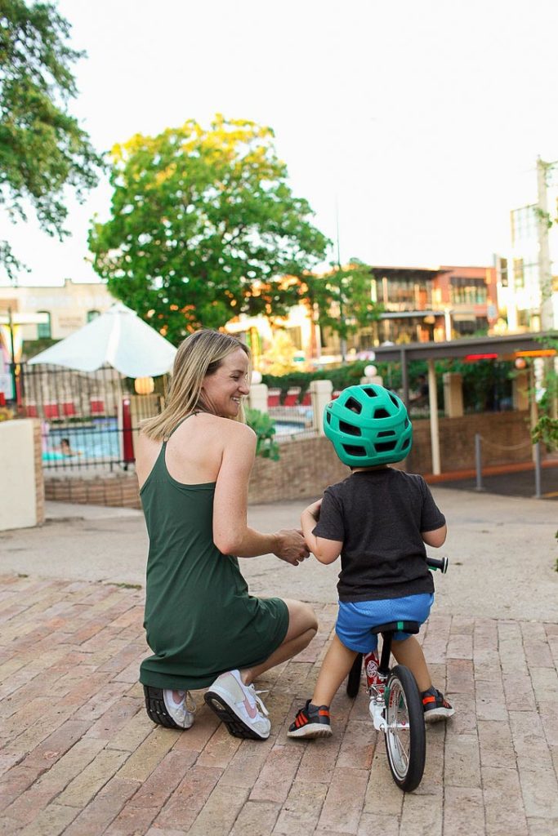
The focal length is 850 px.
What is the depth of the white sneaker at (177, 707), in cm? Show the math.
Edges: (175, 691), (184, 730)
True size across the line of sight ≈ 15.8 cm
Size in pixels = √((184 - 175)² + (730 - 691)²) = 40 px
Distance from the camera = focal length × true size / size in pixels = 850 × 15.8 / 40 = 335.8 cm
